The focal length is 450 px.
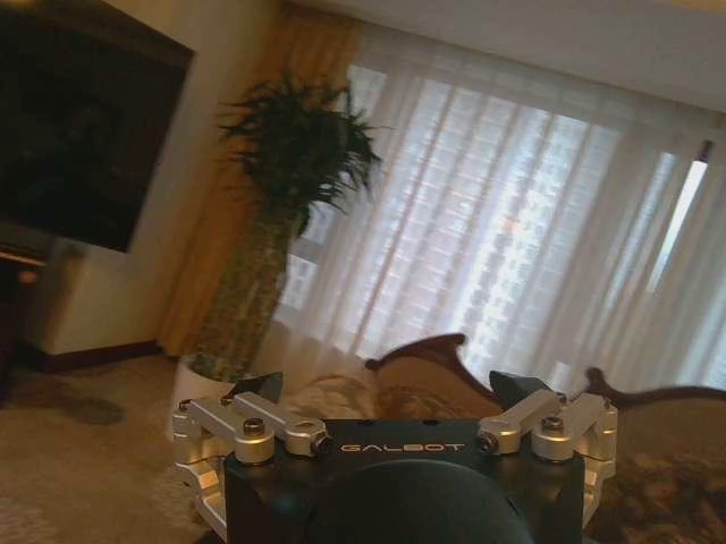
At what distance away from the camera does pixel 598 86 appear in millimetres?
2326

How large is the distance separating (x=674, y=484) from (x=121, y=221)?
227.5 centimetres

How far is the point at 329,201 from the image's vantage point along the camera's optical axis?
6.601 feet

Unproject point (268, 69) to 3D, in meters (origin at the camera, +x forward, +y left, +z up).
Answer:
(2.570, 0.545, 1.194)

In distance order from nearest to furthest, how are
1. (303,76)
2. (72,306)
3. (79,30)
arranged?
(79,30)
(72,306)
(303,76)

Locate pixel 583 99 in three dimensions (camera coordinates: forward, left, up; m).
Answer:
(2.342, -1.167, 0.937)

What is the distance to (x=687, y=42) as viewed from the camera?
63.92 inches

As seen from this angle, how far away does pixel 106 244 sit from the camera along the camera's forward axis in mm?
1854

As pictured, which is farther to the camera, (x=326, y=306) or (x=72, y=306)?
(x=326, y=306)

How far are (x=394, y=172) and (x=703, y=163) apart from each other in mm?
1576

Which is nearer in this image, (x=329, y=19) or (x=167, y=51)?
(x=167, y=51)

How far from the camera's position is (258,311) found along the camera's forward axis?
1932 millimetres

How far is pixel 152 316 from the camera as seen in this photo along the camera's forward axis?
8.553ft

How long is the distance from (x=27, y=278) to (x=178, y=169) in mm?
960

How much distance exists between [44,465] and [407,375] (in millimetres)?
1333

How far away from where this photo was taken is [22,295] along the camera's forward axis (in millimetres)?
1641

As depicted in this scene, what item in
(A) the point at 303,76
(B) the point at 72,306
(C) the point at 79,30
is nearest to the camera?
(C) the point at 79,30

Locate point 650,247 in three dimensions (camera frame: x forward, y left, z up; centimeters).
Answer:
(226.6, -147.3, 14.7)

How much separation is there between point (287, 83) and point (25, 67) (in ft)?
2.987

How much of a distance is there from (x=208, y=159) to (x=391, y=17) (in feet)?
4.079

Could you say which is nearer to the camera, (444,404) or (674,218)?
(444,404)

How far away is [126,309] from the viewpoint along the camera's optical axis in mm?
2398

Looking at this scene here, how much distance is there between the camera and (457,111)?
248.8cm
